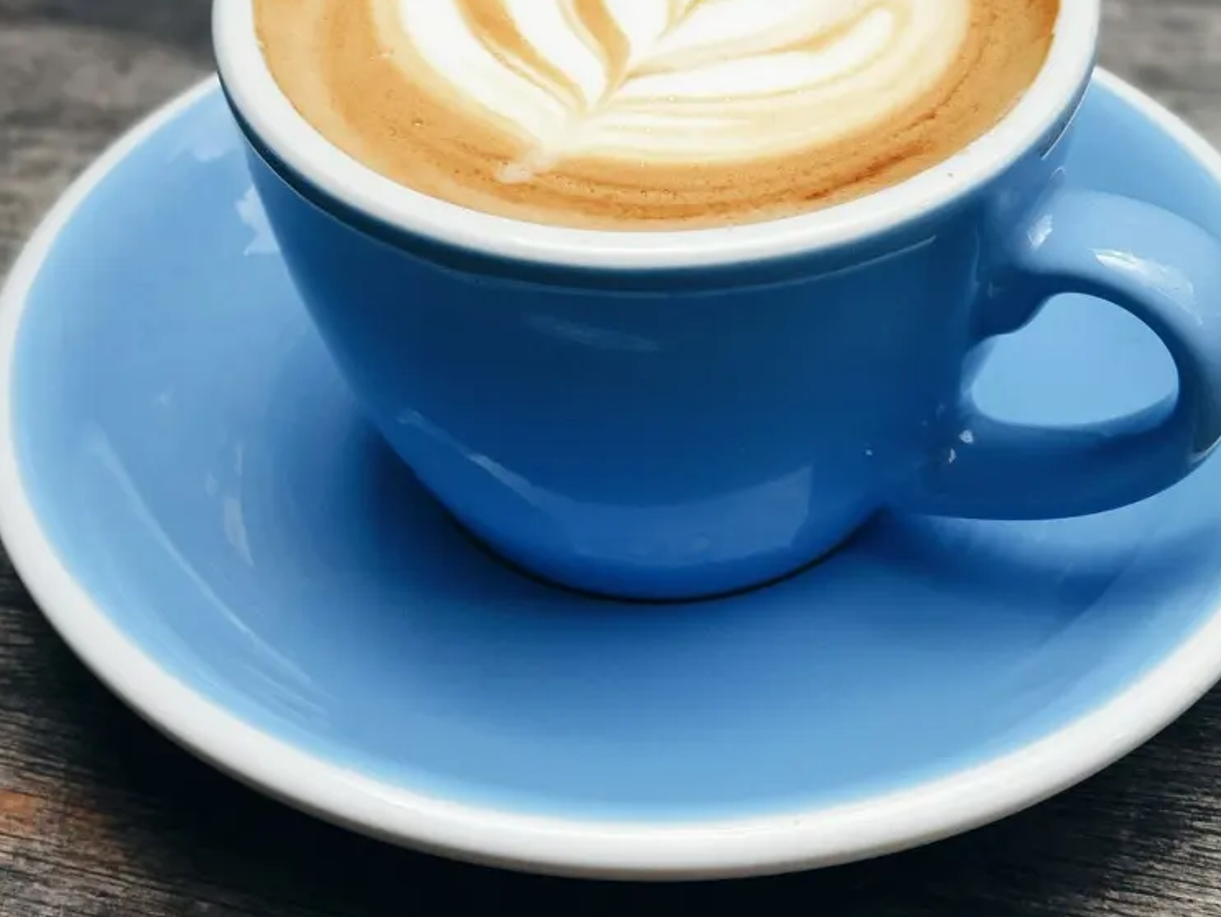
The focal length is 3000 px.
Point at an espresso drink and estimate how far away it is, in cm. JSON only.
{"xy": [654, 0], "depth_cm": 34.5}
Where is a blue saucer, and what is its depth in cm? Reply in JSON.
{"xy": [560, 690], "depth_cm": 32.5}
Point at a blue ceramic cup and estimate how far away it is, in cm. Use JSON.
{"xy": [739, 320], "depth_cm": 30.5}
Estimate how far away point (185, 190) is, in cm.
38.9
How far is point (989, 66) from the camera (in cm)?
33.1
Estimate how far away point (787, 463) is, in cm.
32.6
